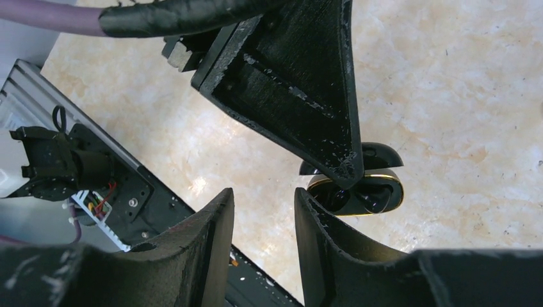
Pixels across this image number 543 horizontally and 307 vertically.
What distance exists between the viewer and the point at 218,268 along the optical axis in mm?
98

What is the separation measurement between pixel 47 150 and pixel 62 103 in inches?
8.27

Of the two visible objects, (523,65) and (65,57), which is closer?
(523,65)

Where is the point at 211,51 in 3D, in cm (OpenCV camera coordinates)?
(-2.3, -3.9, 10.4)

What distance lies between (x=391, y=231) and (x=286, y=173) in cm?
14.9

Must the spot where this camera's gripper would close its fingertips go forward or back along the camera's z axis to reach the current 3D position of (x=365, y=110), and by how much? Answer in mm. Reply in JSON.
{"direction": "forward", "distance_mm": 201}

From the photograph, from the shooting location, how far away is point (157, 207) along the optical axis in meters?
0.43

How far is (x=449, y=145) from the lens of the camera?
1.054 ft

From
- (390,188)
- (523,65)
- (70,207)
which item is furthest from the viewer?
(70,207)

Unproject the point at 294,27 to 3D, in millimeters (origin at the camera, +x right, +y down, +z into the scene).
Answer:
(9, -49, 106)

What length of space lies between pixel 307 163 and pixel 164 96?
14.28 inches

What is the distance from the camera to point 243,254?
39.1 centimetres

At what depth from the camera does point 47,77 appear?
20.39 inches

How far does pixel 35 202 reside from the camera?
50.5 centimetres

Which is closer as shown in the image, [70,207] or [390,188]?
[390,188]

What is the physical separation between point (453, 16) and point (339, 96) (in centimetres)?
31.5

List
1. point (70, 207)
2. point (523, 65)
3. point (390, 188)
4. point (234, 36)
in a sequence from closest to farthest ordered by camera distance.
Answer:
point (234, 36)
point (390, 188)
point (523, 65)
point (70, 207)

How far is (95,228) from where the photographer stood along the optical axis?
465 mm

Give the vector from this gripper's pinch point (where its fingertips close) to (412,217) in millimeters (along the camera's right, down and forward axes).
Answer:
(172, 54, 181)

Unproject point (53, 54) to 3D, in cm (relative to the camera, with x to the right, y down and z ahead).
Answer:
(-41.1, -19.0, 51.6)

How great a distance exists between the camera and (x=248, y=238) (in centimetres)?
38.9

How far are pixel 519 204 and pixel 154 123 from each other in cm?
49.2

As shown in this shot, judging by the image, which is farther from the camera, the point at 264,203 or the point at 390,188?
the point at 264,203

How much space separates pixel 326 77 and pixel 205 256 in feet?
0.27

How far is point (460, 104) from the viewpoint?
320 millimetres

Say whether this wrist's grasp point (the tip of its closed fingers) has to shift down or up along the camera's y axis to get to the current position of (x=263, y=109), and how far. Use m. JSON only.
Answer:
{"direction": "up", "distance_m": 0.041}

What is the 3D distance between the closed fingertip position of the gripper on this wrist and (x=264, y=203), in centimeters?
24.0
